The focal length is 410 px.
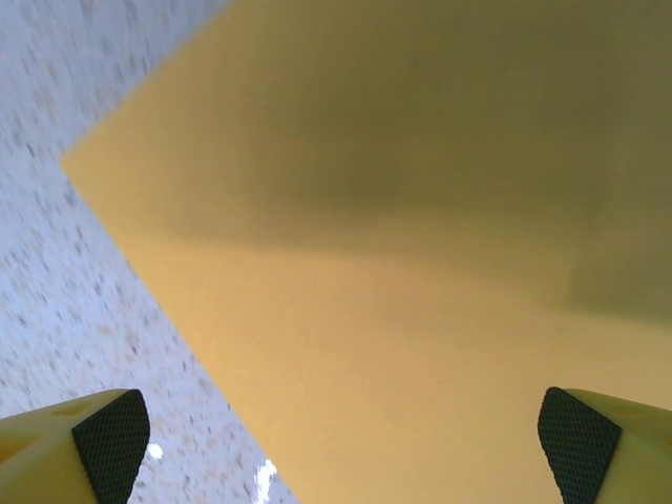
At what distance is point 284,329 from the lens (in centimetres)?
14.1

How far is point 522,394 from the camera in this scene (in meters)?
0.13

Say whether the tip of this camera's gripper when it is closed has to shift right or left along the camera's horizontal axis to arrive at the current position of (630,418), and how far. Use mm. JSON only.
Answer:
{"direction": "right", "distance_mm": 51}

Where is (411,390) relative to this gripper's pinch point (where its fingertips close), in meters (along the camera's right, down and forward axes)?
(0.023, 0.010, 0.044)

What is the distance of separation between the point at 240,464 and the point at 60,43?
6.46 inches

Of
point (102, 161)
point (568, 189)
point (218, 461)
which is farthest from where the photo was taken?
point (218, 461)

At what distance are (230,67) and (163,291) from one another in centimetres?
8.1

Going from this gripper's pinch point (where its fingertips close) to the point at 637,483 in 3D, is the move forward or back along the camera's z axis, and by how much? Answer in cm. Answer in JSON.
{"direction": "back", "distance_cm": 2.9}

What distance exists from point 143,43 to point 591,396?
0.487ft

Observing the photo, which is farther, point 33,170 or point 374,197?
point 33,170

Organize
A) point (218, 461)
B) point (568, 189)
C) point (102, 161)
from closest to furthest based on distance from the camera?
1. point (568, 189)
2. point (102, 161)
3. point (218, 461)

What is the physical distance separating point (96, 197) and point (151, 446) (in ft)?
0.35

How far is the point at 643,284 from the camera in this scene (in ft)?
0.36

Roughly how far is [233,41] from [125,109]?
1.70 inches

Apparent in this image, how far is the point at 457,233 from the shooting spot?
0.386 ft

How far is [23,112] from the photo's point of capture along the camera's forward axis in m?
0.14

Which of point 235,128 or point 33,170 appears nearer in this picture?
point 235,128

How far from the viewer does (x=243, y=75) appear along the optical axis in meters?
0.12

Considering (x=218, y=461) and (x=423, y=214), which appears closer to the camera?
(x=423, y=214)

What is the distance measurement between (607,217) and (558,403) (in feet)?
0.17

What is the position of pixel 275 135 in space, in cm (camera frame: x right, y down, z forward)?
(-1.8, -3.5, 12.1)

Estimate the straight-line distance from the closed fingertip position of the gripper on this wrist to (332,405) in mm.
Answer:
57

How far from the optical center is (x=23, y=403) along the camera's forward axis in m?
0.19

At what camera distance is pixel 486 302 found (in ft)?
0.40

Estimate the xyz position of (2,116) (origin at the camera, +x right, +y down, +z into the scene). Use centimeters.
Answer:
(-11.6, -4.9, 14.1)

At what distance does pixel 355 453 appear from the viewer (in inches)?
5.95

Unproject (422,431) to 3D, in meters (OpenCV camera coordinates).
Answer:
(0.029, 0.060, 0.141)
